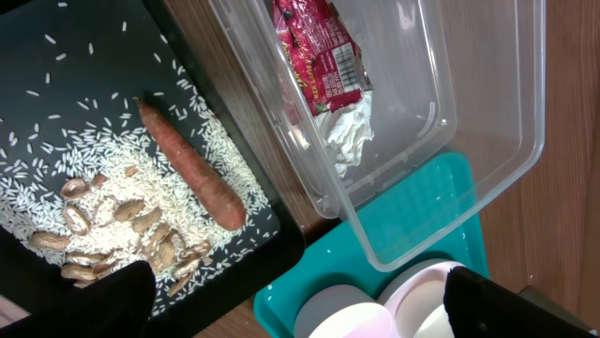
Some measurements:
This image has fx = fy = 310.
Q1. Determine the left-right offset of the carrot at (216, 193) from the fingertips. Answer in a sentence.
A1. The left/right displacement of the carrot relative to the tool tip is 6.8 centimeters left.

Q2. Determine the left-right offset of the teal tray at (334, 264) from the fingertips. Answer in a sentence.
A2. The left/right displacement of the teal tray at (334, 264) relative to the tool tip is 3.9 centimeters right.

Q3. Determine the left-right offset of the black tray at (36, 287) from the fingertips. Answer in a sentence.
A3. The left/right displacement of the black tray at (36, 287) relative to the tool tip is 19.9 centimeters left.

Q4. remaining gripper advance to the carrot? Answer in a sentence.
A4. The remaining forward travel before the fingers are even with the carrot is 14.0 centimeters.

Q5. In the wrist image, what vertical offset does the black tray at (36, 287) have from the end effector's pointing axis? Answer in a sentence.
A5. The TCP, moving up or down in the tool frame to center on the black tray at (36, 287), needs to go 10.7 centimeters down.

